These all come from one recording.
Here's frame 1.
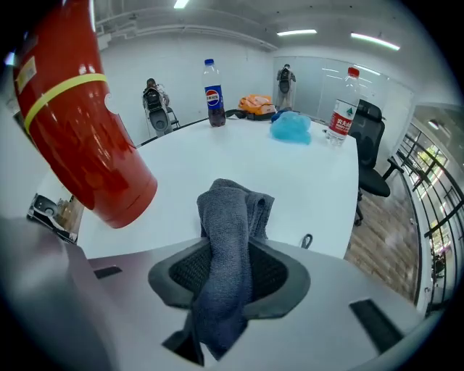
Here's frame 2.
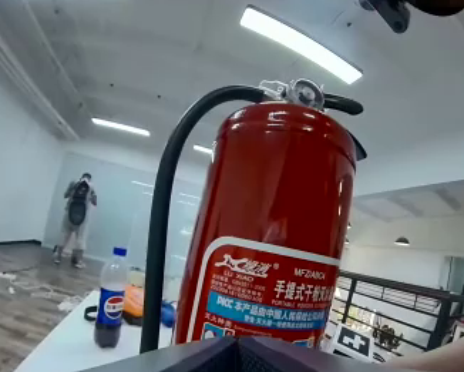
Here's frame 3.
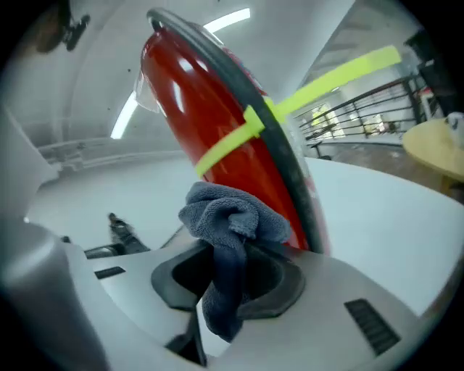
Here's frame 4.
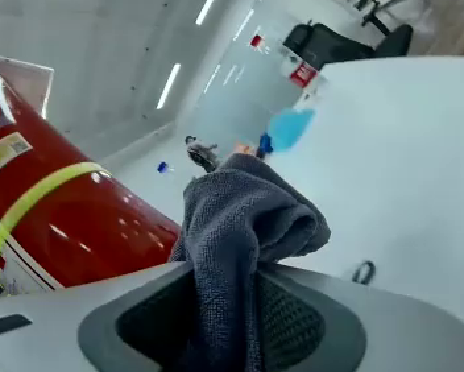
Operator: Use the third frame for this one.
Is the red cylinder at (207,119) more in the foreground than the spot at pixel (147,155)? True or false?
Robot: true
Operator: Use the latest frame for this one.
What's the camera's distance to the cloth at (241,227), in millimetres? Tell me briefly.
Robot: 94 mm, roughly.
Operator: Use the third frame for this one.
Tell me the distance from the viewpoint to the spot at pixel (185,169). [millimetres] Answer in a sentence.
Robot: I'd estimate 4966 mm.
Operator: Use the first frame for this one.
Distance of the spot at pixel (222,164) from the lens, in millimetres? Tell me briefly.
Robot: About 222 mm.
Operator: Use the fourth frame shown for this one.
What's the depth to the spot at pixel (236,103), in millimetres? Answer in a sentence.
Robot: It's 4988 mm away.
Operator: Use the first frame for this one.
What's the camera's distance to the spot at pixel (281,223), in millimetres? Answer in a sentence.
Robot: The spot at pixel (281,223) sits about 125 mm away.
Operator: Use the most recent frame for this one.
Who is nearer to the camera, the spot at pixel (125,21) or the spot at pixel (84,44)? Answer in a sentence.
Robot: The spot at pixel (84,44) is nearer the lens.
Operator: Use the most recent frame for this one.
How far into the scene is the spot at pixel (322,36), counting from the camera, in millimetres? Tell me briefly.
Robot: Around 1263 mm.
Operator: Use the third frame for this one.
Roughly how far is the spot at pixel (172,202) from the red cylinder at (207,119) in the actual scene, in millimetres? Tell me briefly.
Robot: Roughly 4250 mm.
